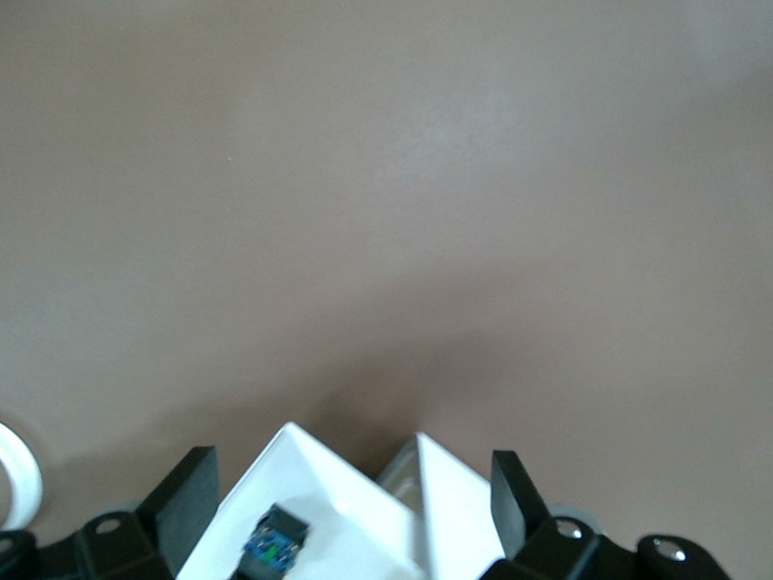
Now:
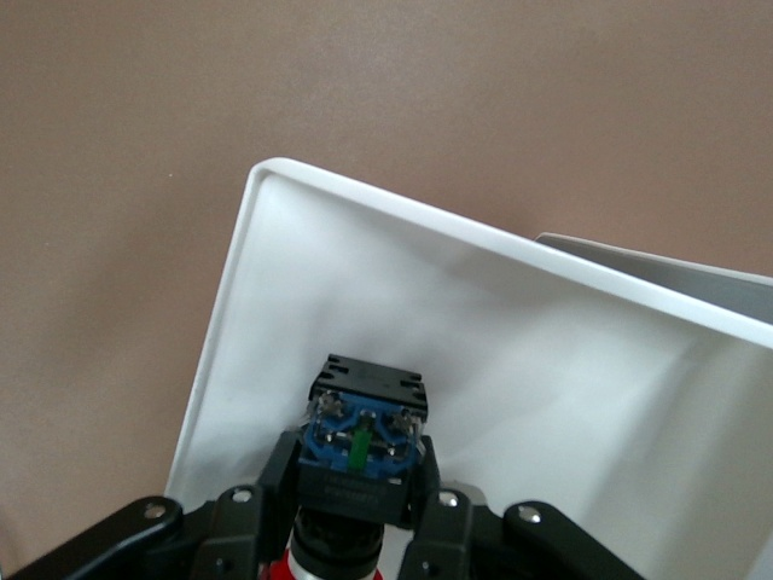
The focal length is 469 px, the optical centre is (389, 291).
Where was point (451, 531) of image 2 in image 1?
on the gripper
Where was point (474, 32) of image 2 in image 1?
[418, 310]
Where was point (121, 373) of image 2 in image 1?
[157, 418]
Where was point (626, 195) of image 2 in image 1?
[482, 427]
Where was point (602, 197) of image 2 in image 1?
[467, 423]
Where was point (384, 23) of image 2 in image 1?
[370, 290]
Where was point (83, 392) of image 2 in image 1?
[132, 420]
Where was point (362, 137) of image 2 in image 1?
[338, 343]
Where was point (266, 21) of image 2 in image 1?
[306, 267]
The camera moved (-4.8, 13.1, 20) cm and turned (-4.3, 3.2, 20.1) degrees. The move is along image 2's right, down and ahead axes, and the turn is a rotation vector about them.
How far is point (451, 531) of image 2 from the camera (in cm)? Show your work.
Same point in image 1: it moves with the camera, so can't triangulate
Estimated depth ~ 10.4 cm
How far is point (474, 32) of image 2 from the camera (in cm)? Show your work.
Same point in image 1: (418, 310)
Lens distortion: small
With the camera's turn undone = (418, 310) rotated by (4.3, -3.2, -20.1) degrees = (391, 269)
Disparity in y = 269 - 32 = 237 px
Pixels from centre = 269 - 291 = -22 px
Depth = (focal length * move down - pixels from centre * move ahead) / disparity = (469 * 13.1 - (-22) * 20) / 237 = (6143.9 - (-440)) / 237 = 6583.9 / 237 = 27.8 cm
